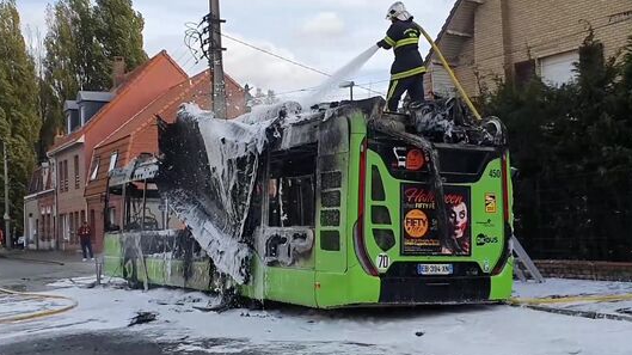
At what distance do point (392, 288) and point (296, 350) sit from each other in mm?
1586

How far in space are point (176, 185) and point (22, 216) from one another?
4954 cm

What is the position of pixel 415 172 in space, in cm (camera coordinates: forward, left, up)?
(902, -119, 6)

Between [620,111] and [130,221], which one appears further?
[130,221]

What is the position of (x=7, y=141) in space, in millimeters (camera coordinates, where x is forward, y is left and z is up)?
(53311, 21770, 2530)

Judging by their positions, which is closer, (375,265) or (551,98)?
(375,265)

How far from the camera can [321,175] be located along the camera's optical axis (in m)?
9.05

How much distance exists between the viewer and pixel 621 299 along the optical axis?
9.86 meters

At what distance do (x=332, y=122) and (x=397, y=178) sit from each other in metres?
1.01

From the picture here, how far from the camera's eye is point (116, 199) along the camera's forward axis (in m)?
15.0

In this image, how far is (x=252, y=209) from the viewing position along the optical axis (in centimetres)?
1010

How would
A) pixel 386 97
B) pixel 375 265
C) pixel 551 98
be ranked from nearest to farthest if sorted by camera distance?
pixel 375 265, pixel 386 97, pixel 551 98

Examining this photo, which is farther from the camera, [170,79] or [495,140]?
[170,79]

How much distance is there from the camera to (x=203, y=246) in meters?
11.1

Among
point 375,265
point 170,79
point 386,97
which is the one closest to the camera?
point 375,265

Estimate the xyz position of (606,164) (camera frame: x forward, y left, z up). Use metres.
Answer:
(12.25, -4.73, 0.21)

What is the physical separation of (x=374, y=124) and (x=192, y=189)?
13.0 feet

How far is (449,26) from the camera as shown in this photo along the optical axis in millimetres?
20249

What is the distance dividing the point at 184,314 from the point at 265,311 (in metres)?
1.21

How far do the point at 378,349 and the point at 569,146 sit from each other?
6856mm

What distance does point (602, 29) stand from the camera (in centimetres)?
1648

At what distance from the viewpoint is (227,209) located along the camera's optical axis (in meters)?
10.6

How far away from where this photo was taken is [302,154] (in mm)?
9603
